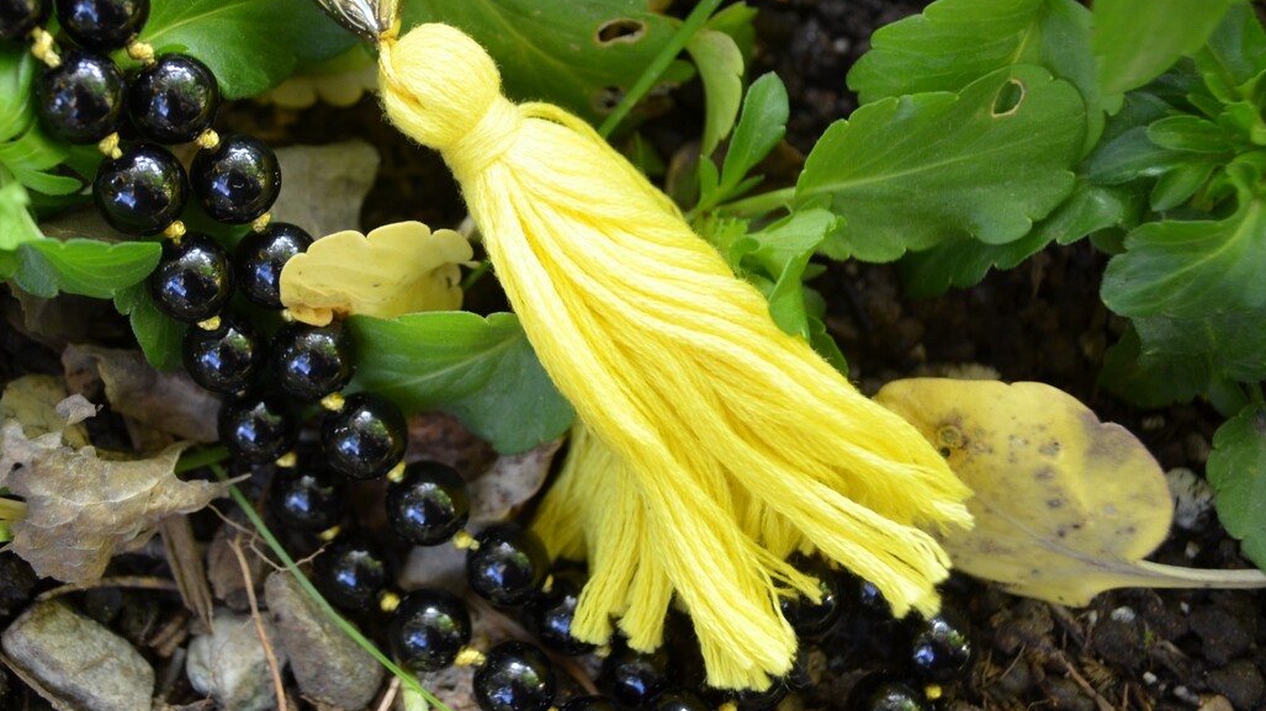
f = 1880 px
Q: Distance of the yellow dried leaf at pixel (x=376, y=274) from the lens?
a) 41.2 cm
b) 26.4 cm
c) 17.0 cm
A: c
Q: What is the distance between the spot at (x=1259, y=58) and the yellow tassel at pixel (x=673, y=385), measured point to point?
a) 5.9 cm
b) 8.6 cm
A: a
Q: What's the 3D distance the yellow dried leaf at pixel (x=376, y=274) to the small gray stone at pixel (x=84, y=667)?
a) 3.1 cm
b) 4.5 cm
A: b
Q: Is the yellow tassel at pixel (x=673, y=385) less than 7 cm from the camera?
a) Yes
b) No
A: b
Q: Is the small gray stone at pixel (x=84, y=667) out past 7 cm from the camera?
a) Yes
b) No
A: a
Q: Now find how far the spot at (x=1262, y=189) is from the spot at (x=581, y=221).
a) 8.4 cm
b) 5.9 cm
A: b
